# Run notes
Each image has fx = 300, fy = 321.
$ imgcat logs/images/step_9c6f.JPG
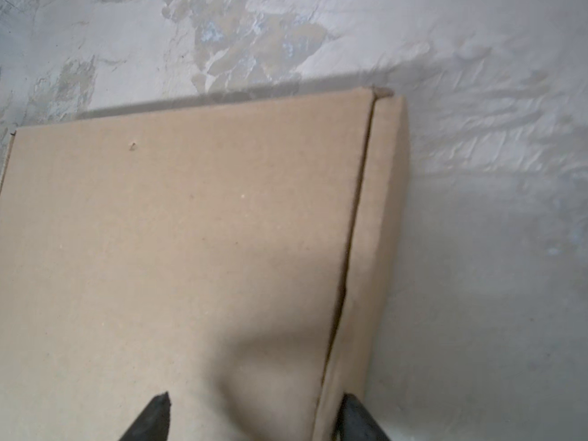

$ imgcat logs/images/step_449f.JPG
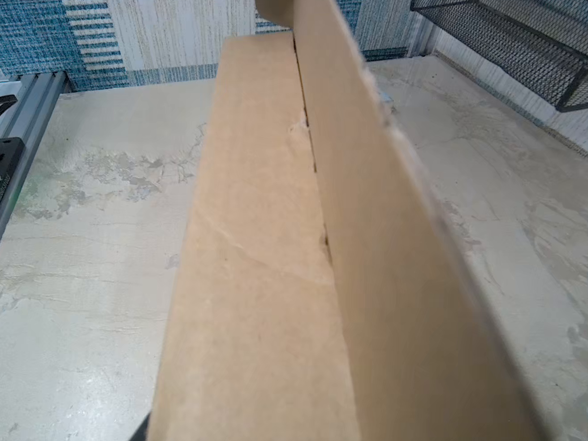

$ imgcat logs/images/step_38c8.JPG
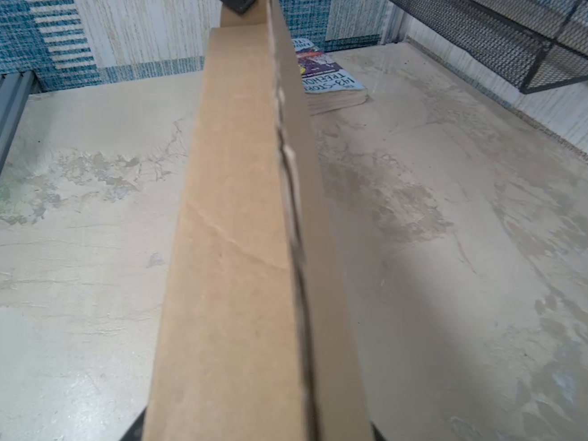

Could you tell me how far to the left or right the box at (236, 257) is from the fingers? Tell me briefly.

For the box at (236, 257): 0.3 cm to the left.

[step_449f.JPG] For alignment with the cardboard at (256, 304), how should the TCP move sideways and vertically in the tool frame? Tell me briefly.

About 0.2 cm to the right and 3.5 cm up.

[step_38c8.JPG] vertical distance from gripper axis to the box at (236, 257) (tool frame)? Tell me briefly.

I'd say 4.5 cm up.

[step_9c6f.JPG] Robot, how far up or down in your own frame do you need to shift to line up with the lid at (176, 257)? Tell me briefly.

The lid at (176, 257) is 2.5 cm up.

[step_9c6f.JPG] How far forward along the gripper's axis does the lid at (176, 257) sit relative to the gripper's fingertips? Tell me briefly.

5.1 cm.

